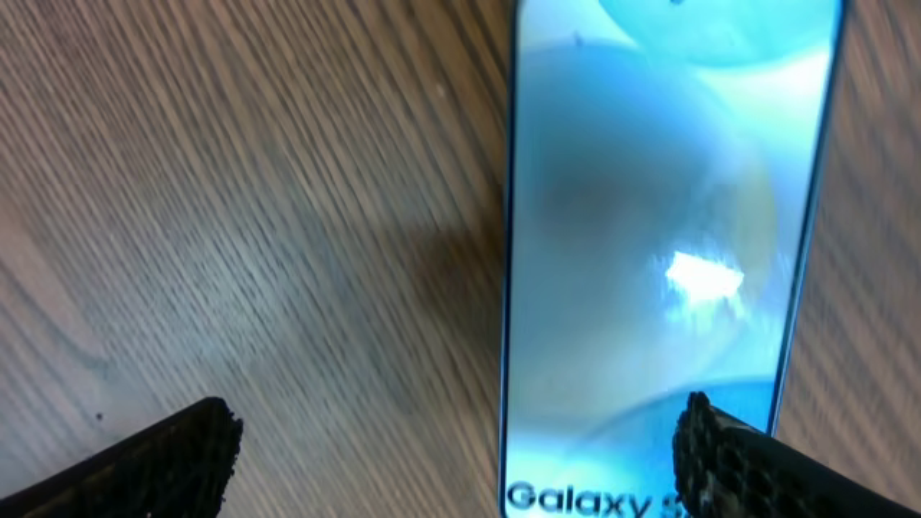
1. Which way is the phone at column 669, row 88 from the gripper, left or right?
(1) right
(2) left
1
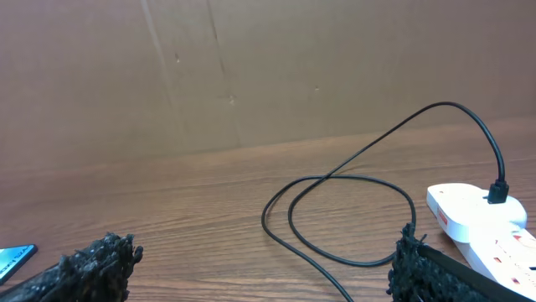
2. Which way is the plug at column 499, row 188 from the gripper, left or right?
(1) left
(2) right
2
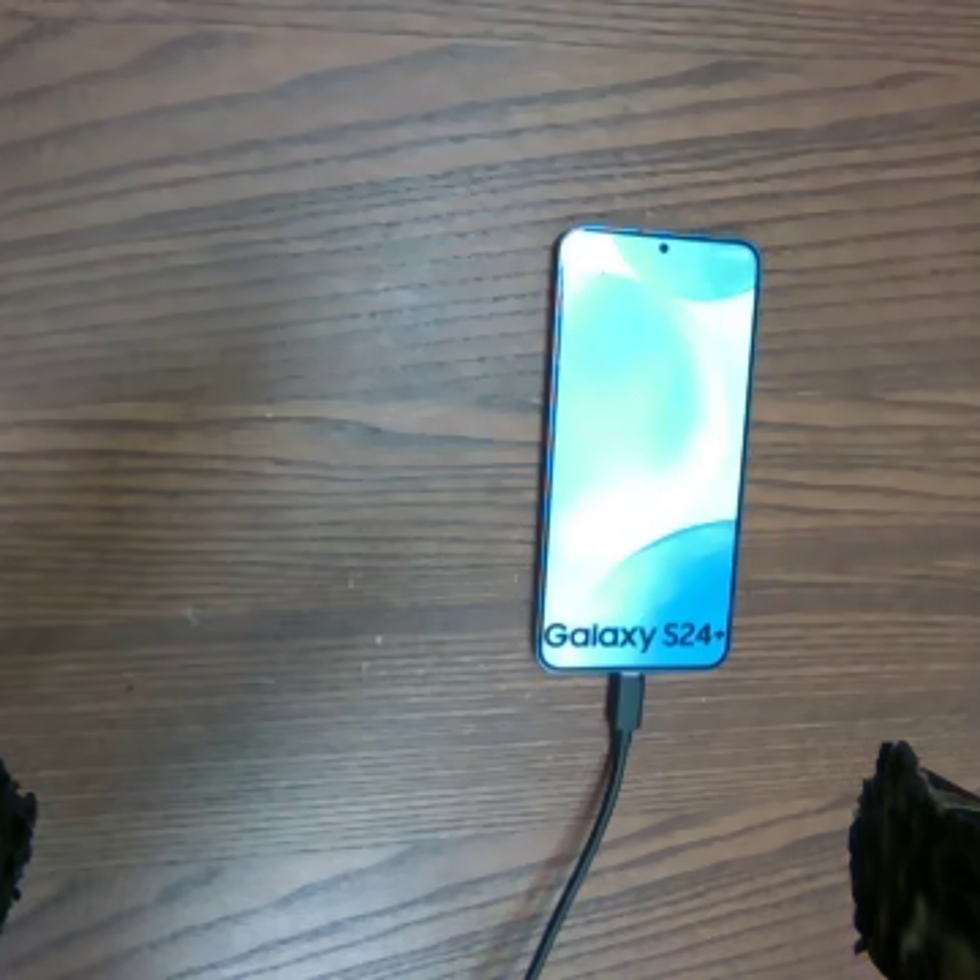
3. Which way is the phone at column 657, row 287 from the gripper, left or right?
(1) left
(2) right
2
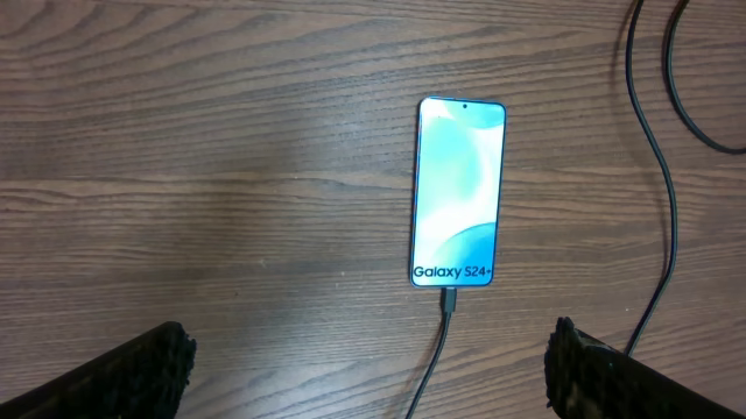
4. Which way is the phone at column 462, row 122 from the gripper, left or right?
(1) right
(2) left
1
